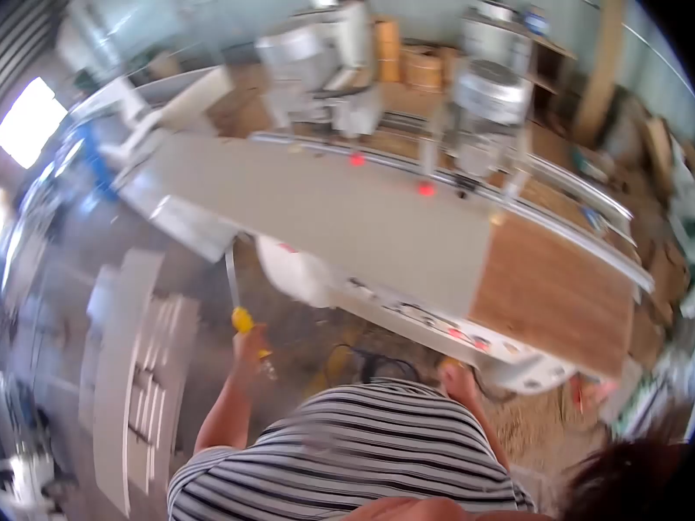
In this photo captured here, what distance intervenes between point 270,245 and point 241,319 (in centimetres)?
37.3

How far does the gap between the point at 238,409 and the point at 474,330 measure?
64.4cm

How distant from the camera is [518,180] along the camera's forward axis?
52.9 cm

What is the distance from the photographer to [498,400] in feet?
3.585

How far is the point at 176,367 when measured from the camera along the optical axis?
109.9 cm

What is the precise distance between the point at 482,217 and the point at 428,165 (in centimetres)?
21.1

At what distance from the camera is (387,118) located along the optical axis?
892mm

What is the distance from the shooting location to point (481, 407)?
3.666 ft

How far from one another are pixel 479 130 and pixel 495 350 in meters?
0.629

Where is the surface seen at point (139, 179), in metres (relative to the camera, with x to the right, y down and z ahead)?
(-1.214, -0.484, 1.163)

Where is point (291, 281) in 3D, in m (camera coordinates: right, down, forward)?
(-0.204, 0.077, 0.955)

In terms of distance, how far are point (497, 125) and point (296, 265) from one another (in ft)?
2.409

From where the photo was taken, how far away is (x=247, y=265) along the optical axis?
1.554m

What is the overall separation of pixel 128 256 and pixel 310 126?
4.146ft

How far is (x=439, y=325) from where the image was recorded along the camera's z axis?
763mm

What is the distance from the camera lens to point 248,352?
50.2 centimetres

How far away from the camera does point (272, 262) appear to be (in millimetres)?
919

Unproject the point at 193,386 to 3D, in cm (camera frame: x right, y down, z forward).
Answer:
(-90.3, 76.4, 126.3)
